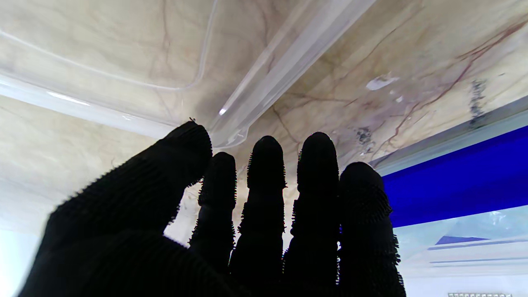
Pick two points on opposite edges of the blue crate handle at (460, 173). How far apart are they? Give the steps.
Physical span ≈ 3.2 cm
Opposite edges: (455, 151), (469, 214)
Span in pixels = √((469 − 455)² + (214 − 151)²) = 65 px
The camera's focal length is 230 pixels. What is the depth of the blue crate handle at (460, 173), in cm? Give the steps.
Depth = focal length × physical span / span in pixels = 230 × 3.2 / 65 = 11.3 cm
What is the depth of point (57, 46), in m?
0.087
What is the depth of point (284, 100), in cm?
11.1
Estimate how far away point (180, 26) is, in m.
0.079
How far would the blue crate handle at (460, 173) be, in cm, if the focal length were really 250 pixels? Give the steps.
Depth = focal length × physical span / span in pixels = 250 × 3.2 / 65 = 12.3 cm
